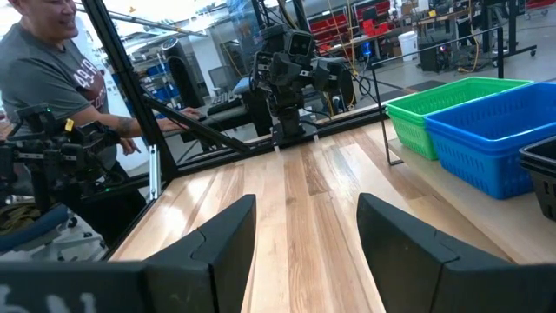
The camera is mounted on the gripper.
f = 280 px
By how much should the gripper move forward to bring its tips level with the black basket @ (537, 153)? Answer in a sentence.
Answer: The forward distance from the fingertips along the approach axis to the black basket @ (537, 153) is 13.9 cm.
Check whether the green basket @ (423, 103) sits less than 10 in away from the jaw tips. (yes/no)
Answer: No
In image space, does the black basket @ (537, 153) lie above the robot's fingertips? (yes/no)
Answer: Yes.
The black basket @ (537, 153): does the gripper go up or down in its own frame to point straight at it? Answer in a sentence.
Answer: For pointing at the black basket @ (537, 153), the required vertical shift in gripper coordinates is down.
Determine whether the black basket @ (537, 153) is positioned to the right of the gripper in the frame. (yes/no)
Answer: Yes
